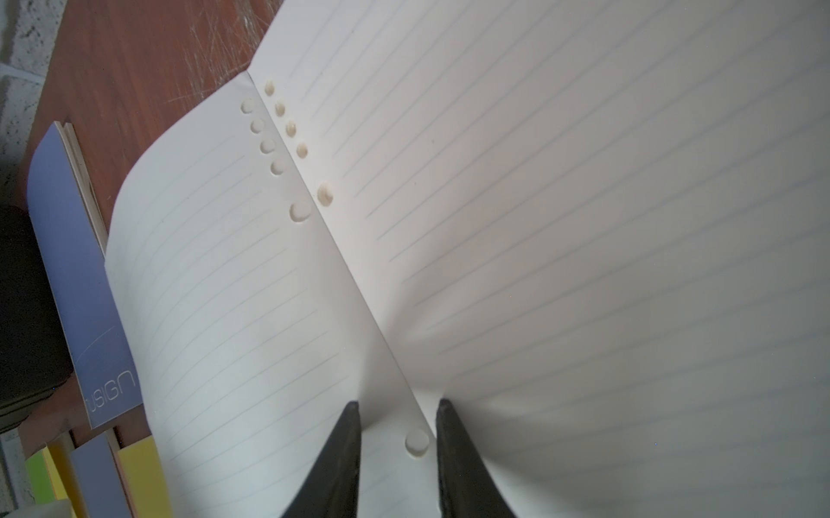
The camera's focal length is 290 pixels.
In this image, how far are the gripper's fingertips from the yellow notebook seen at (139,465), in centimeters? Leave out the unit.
26.7
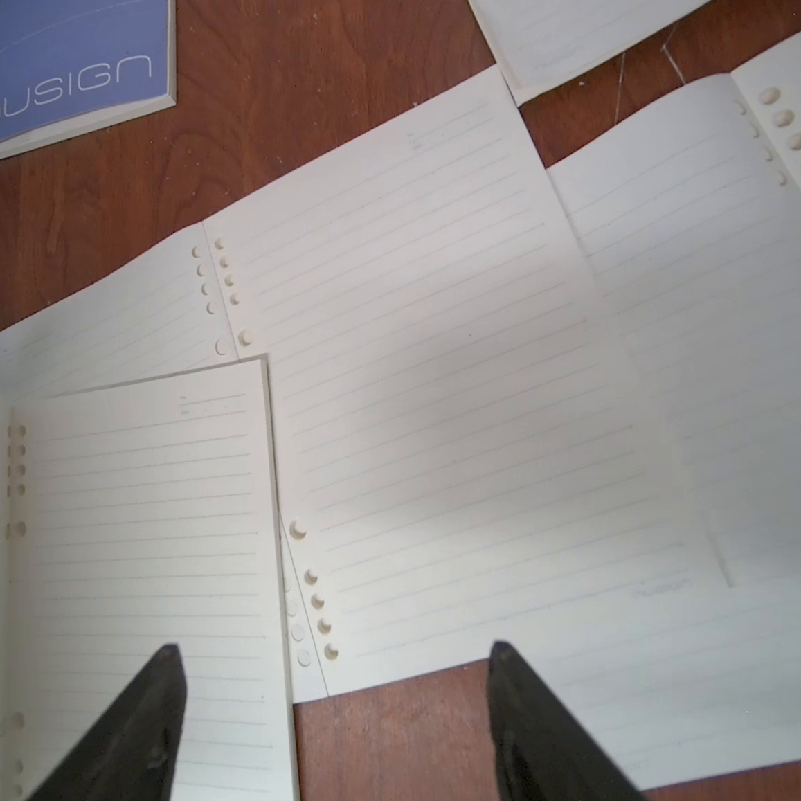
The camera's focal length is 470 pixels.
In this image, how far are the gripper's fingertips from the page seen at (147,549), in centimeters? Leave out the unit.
15.4
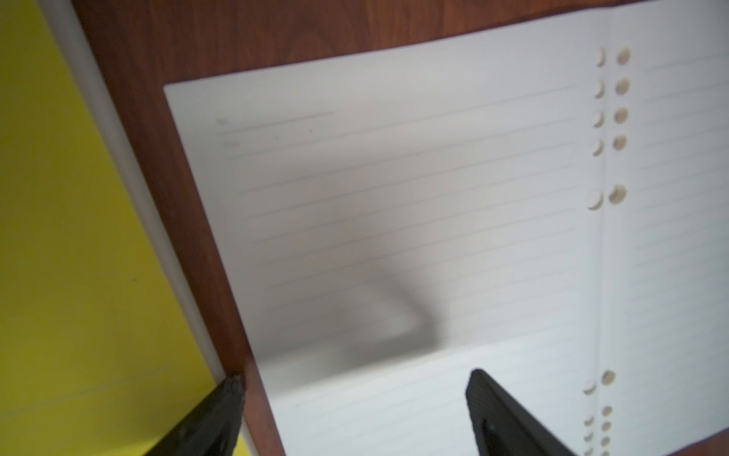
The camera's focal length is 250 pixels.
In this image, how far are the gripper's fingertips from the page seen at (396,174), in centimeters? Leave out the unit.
7.1
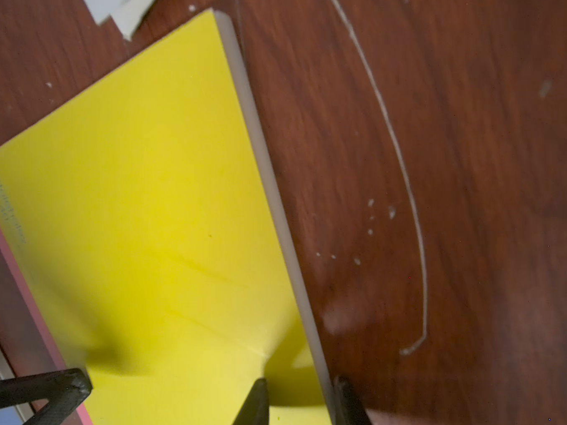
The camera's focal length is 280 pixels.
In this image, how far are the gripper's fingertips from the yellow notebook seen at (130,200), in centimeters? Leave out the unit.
8.8
